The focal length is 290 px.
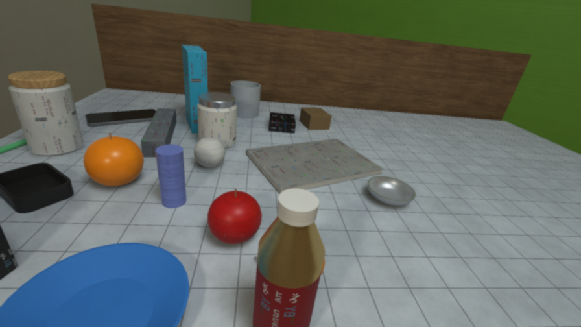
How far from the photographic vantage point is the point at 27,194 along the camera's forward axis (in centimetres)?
41.6

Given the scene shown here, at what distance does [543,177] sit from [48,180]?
99.9 centimetres

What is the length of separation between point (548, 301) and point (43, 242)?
612 millimetres

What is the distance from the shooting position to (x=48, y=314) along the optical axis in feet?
0.866

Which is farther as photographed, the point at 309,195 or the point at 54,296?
the point at 54,296

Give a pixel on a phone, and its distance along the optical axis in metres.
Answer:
[119,117], 0.698 metres

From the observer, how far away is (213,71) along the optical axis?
967 mm

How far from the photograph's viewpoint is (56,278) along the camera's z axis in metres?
0.286

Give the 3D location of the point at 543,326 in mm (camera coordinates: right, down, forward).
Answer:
(278, 179, 316)

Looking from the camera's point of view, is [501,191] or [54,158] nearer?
[54,158]

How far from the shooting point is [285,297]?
22.0 cm

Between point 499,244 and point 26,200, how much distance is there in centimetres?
66.9

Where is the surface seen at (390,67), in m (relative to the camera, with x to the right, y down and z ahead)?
(0.350, -0.336, 1.012)

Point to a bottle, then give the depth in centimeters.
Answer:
(289,263), 20.9 centimeters

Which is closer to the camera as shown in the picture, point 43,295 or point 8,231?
point 43,295

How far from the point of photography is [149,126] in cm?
60.0

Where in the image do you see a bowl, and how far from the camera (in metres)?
(391, 191), 0.534 metres

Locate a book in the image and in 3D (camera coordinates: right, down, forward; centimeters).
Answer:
(311, 164), at (4.2, 0.2, 57.8)

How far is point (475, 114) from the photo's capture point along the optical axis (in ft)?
3.692

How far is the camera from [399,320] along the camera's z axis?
0.304 meters

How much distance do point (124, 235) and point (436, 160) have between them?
65.9 cm
